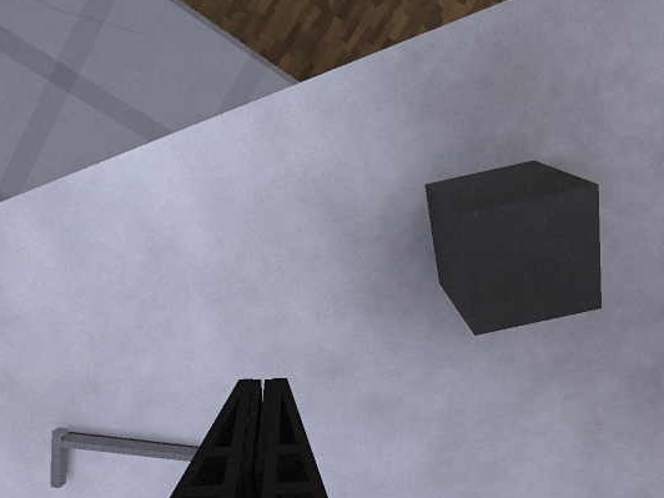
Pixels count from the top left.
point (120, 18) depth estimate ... 172mm
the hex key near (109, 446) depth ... 223mm
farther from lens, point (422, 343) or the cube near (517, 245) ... point (422, 343)
